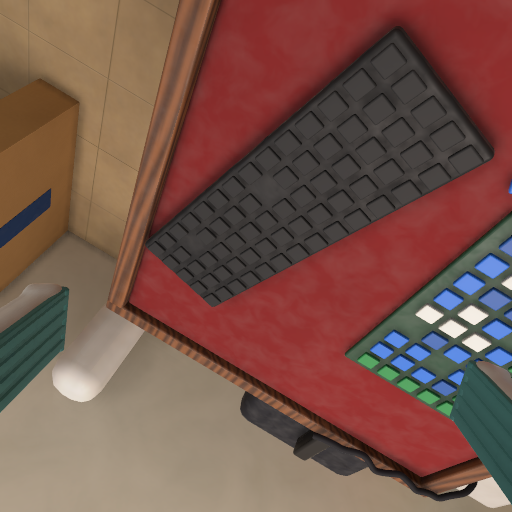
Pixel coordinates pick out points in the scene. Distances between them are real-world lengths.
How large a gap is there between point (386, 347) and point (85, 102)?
1.479 m

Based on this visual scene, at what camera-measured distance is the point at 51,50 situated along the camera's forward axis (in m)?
1.667

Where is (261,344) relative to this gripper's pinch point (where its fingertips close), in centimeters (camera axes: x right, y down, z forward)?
(0.9, 16.5, 87.7)

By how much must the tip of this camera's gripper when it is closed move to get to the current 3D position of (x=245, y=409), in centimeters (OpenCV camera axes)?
(-3.8, 46.2, 132.7)

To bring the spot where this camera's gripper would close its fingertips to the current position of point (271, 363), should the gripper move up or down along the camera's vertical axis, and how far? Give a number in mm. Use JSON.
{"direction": "down", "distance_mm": 216}

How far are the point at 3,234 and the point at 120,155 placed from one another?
0.544 m

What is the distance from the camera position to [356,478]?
213.6cm

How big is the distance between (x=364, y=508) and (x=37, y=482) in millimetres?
1372

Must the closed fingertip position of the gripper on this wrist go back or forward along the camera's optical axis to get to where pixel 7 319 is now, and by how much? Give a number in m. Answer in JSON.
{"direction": "back", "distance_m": 0.038}

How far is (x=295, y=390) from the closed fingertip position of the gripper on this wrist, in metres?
0.995

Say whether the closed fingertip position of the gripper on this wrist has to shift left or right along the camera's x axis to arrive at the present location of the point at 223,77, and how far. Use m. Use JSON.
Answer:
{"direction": "left", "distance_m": 0.050}

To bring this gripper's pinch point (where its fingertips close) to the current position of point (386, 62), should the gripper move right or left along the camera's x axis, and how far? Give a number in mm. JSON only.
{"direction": "right", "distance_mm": 147}

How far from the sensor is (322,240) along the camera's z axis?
740 mm

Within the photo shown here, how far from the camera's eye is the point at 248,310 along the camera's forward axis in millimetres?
982

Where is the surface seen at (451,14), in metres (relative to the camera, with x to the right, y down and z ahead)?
(0.213, -0.263, 0.503)

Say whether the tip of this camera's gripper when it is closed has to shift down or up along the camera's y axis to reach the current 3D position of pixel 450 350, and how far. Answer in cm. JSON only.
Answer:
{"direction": "down", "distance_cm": 12.9}

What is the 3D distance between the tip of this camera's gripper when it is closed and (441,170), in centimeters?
50.3

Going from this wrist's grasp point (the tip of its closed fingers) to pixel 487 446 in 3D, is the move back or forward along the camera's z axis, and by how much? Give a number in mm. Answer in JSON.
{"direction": "back", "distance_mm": 21}

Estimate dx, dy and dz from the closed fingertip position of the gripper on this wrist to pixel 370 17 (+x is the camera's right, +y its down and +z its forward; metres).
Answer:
(0.129, -0.312, 0.366)

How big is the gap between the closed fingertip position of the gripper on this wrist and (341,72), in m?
0.497
